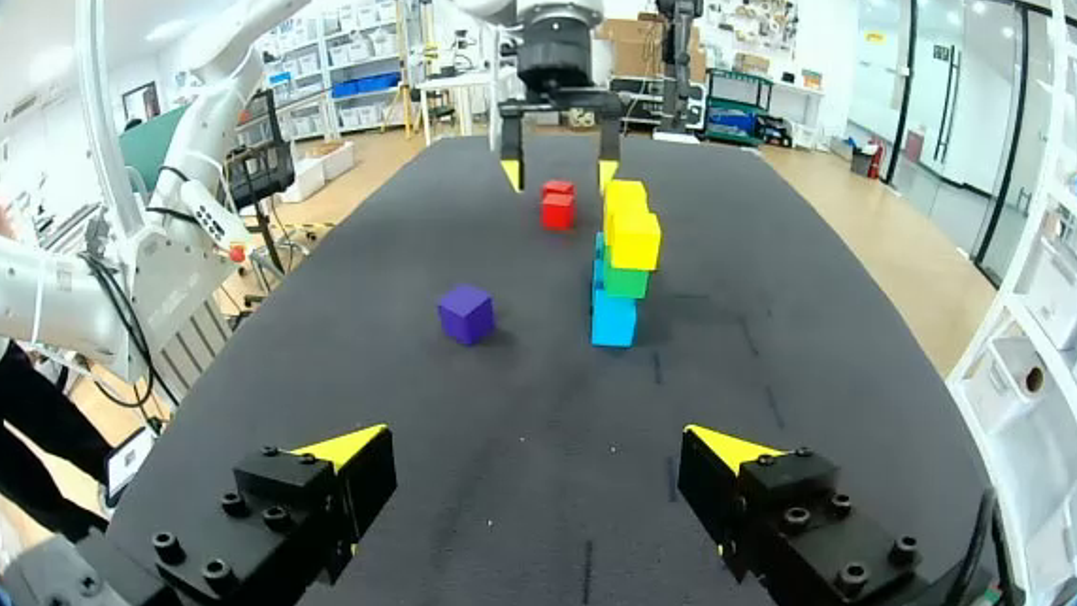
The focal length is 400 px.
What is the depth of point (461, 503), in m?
0.193
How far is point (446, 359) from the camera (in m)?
0.283
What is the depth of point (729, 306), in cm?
33.0
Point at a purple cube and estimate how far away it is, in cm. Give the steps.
Pixel: (466, 310)
Edges: (466, 286), (466, 344)
Span in the image = 344 - 286 = 58 px
Physical span ≈ 4.4 cm
Distance = focal length · physical span / span in the image = 400 · 4.4 / 58 = 30.3 cm
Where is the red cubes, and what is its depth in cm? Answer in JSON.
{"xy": [557, 206], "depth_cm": 43.0}
